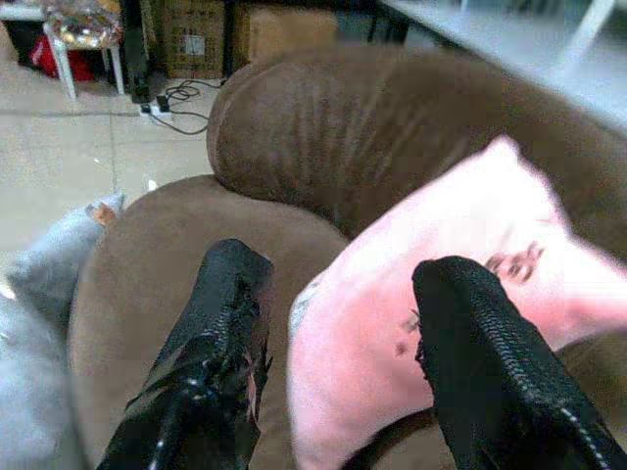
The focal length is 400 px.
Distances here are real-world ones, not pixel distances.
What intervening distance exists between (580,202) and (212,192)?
0.646 m

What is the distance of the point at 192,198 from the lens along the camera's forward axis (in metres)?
0.807

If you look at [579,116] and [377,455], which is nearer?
[377,455]

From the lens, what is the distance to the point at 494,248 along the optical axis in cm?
33.4

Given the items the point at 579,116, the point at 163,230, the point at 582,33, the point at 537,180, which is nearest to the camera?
the point at 537,180

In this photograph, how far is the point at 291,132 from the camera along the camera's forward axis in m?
0.787

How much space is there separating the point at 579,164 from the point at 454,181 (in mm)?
201

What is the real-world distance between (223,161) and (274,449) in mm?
557

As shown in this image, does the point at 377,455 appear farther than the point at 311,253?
No

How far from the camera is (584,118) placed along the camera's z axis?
22.20 inches

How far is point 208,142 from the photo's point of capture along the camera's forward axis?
2.757ft

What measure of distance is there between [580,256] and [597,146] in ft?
0.989

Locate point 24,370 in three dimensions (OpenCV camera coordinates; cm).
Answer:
(-37.8, 17.9, 52.0)

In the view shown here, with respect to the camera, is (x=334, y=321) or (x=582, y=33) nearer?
(x=334, y=321)

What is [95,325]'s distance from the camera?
0.560 meters

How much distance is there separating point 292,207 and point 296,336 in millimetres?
403

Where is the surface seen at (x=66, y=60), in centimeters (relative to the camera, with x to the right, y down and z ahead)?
(-106.8, -73.9, 170.1)

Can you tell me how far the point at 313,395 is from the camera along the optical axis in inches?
16.92

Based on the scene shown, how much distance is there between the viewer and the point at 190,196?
0.815 metres

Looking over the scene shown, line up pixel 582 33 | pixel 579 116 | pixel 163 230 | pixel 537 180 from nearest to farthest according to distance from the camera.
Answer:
pixel 537 180 < pixel 579 116 < pixel 163 230 < pixel 582 33

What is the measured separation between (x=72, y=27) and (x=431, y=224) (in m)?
1.857

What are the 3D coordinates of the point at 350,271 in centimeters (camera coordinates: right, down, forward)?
(3.8, 4.4, 44.9)

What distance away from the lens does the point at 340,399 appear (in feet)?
1.314
